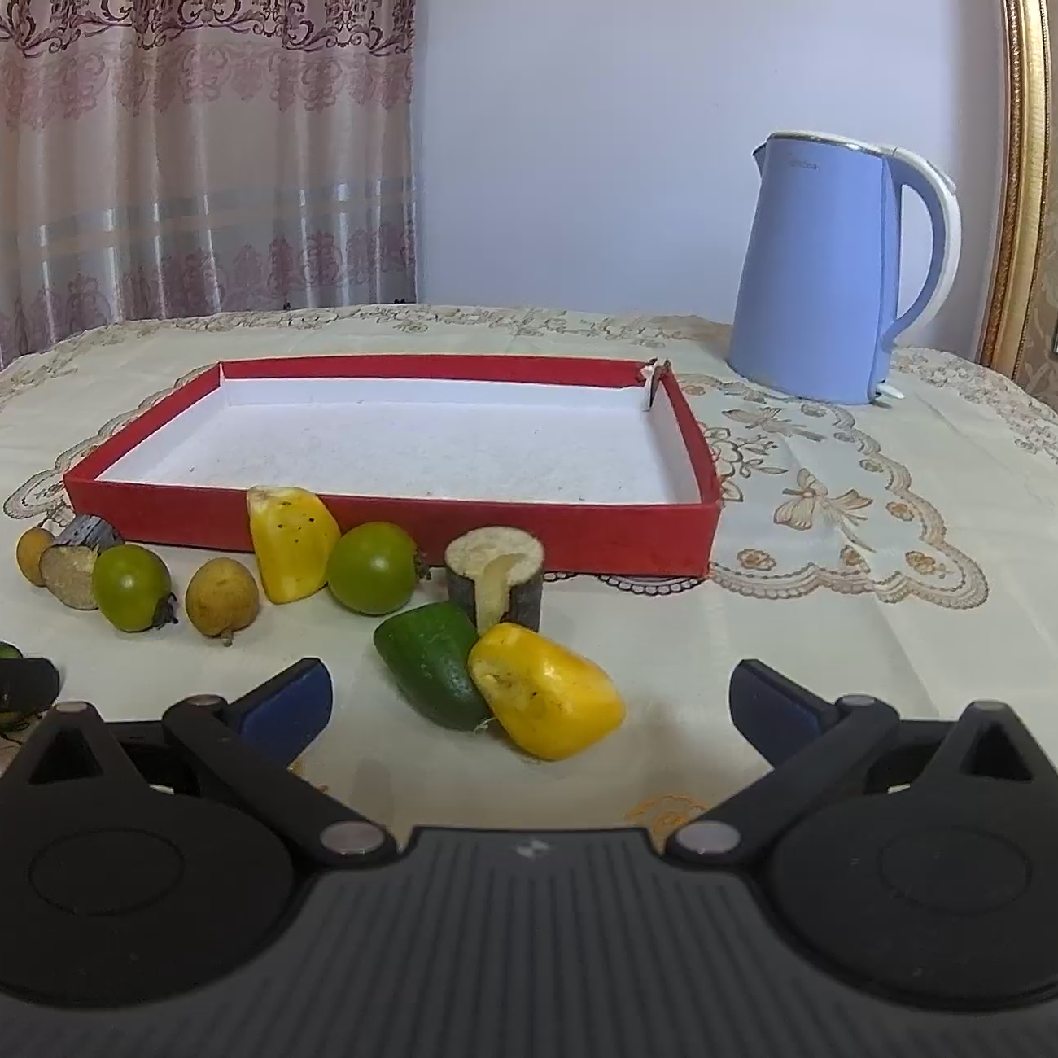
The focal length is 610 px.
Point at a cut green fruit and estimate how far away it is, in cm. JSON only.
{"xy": [424, 644], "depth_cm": 17.6}
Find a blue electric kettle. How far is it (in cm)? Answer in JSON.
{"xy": [817, 321], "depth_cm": 44.6}
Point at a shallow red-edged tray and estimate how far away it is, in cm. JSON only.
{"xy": [559, 449], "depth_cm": 34.7}
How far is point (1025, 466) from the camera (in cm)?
37.8
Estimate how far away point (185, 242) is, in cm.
91.1
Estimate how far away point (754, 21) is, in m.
0.786
